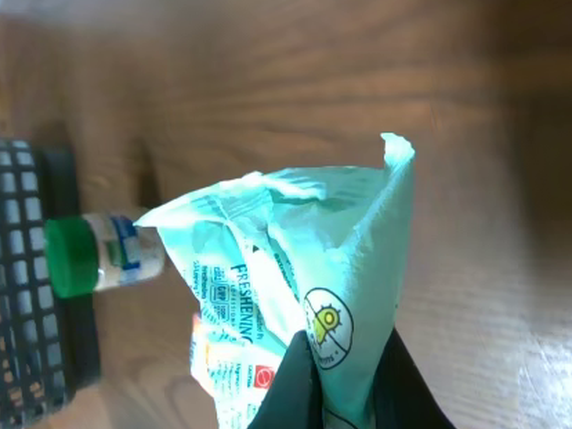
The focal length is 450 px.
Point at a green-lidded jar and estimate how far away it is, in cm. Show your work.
Position in the image: (107, 253)
Opposite edges: (98, 213), (111, 287)
Size in the image = √((111 - 98)² + (287 - 213)²) = 75 px
Physical size ≈ 6.2 cm
Depth = focal length × physical size / size in the image = 450 × 6.2 / 75 = 37.2 cm
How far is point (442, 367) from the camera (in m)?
0.214
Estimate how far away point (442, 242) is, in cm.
20.7
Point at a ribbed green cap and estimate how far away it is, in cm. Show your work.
Position in the image: (72, 251)
Opposite edges: (66, 218), (78, 295)
Size in the image = √((78 - 66)² + (295 - 218)²) = 78 px
Physical size ≈ 6.4 cm
Depth = focal length × physical size / size in the image = 450 × 6.4 / 78 = 36.9 cm
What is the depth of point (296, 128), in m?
0.266
